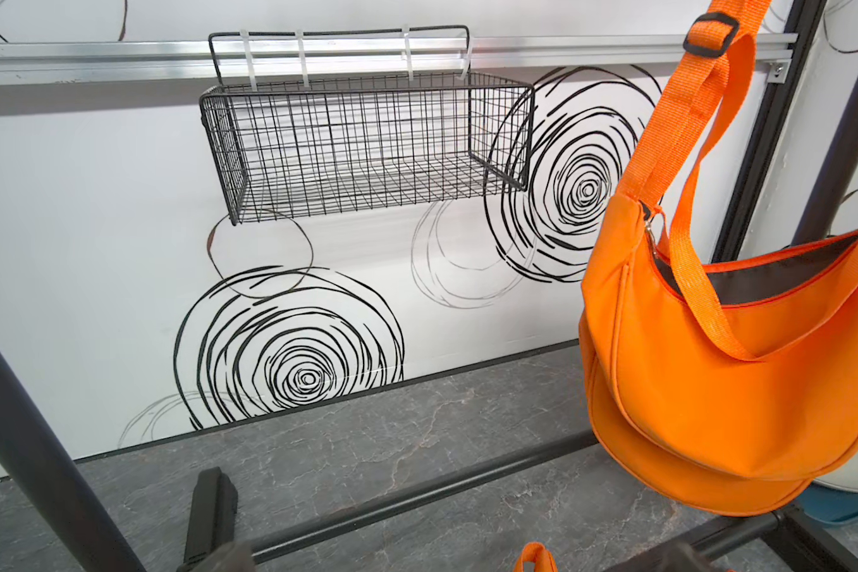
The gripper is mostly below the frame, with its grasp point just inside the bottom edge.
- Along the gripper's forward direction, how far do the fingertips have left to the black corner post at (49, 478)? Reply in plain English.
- Projected onto the approach axis, the distance from the fingertips to the black corner post at (49, 478) comes to 9.7 cm.
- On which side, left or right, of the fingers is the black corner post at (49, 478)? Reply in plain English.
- In the photo, the black corner post at (49, 478) is found to the left of the gripper.
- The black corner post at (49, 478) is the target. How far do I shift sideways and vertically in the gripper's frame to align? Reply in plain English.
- The in-plane displacement from the gripper axis to the black corner post at (49, 478) amounts to 20.9 cm to the left and 7.8 cm down.
